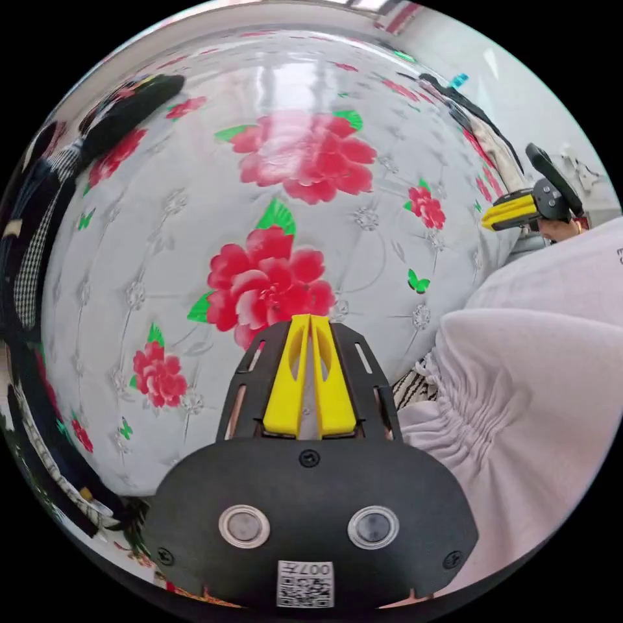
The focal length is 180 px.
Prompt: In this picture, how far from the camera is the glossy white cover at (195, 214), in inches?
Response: 6.4

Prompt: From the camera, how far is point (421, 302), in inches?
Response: 8.5

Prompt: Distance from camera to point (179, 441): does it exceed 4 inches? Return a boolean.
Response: True

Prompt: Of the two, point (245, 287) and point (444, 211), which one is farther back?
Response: point (444, 211)

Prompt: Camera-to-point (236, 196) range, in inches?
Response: 6.7

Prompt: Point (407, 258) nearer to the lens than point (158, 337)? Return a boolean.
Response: False

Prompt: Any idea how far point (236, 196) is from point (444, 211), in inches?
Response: 12.5

